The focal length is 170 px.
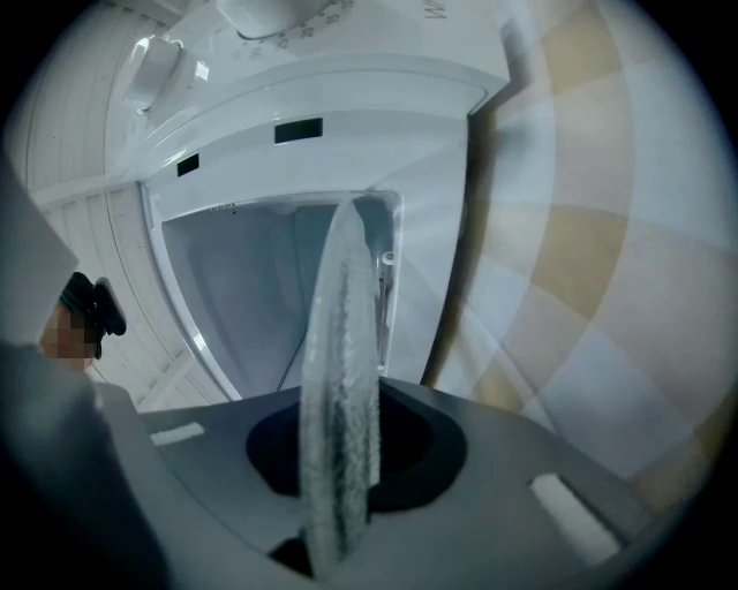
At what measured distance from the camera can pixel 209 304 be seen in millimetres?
137

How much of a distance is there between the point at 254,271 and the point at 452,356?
26.0 centimetres

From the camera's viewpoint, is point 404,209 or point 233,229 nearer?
point 404,209

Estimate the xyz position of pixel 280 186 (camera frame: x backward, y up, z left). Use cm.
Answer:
(-7.4, 5.2, 4.2)

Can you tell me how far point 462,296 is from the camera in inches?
4.31

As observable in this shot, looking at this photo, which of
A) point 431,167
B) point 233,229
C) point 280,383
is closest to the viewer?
point 431,167

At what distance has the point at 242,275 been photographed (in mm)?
198

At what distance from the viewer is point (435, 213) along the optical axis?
77mm

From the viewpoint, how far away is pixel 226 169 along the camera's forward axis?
0.069 meters

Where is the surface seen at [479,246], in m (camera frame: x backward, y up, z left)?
(-0.090, 0.026, -0.067)

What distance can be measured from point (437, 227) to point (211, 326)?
0.211 meters

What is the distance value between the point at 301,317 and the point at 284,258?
0.147 metres

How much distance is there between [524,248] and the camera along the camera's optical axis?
0.189 feet

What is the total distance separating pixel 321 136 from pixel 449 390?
180mm

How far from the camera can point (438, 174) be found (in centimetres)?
6.9

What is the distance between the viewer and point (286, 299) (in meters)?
0.342

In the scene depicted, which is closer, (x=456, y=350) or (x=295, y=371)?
(x=456, y=350)
